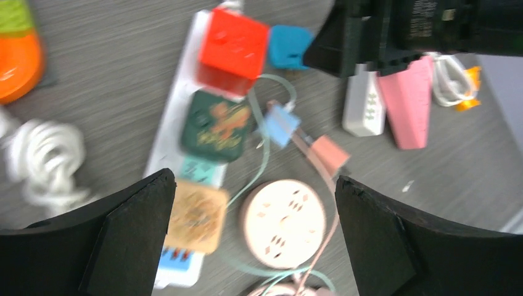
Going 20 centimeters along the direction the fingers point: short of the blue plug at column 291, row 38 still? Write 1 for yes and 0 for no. 1
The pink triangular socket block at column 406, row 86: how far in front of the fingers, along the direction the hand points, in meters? 0.212 meters
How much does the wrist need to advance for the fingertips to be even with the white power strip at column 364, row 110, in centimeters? 18.0 centimeters
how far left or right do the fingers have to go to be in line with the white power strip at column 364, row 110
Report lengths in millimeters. 139 millimeters right
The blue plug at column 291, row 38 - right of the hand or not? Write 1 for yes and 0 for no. 1
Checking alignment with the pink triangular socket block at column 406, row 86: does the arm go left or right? right
